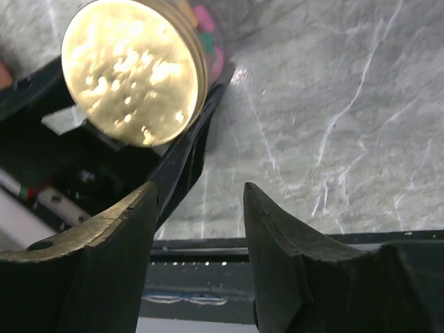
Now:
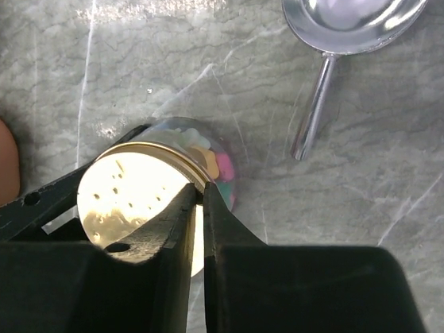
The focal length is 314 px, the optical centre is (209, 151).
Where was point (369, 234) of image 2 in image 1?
[350, 73]
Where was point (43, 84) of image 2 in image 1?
[13, 4]
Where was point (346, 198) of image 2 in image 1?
[318, 38]
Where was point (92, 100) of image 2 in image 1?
[59, 6]
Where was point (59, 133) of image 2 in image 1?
[43, 51]
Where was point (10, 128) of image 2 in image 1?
[1, 59]
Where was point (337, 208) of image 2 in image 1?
[312, 53]
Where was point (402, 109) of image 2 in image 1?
out of view
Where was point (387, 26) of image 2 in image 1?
out of view
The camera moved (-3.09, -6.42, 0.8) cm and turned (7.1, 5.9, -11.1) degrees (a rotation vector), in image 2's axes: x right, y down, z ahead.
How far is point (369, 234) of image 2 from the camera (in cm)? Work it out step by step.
In image 1: (350, 73)
Lens distortion: small
Corrected for the turn = (350, 73) rotated by (-7.1, -5.9, 11.1) degrees = (319, 139)
Parallax in y = 139 − 234 = -95 px
Pixels from centre = 139 − 151 = -12 px
Depth = (focal length × move down − pixels from centre × move ahead) ÷ parallax = (314 × (-6.42) − (-12) × 0.8) ÷ (-95) = (-2015.88 − (-9.6)) ÷ (-95) = -2006.28 ÷ (-95) = 21.1 cm
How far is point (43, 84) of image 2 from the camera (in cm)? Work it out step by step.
In image 1: (13, 4)
Lens distortion: small
Corrected for the turn = (13, 4) rotated by (-7.1, -5.9, 11.1) degrees = (8, 3)
Parallax in y = 3 − 84 = -81 px
Pixels from centre = 3 − 151 = -148 px
Depth = (focal length × move down − pixels from centre × move ahead) ÷ parallax = (314 × (-6.42) − (-148) × 0.8) ÷ (-81) = (-2015.88 − (-118.4)) ÷ (-81) = -1897.48 ÷ (-81) = 23.4 cm
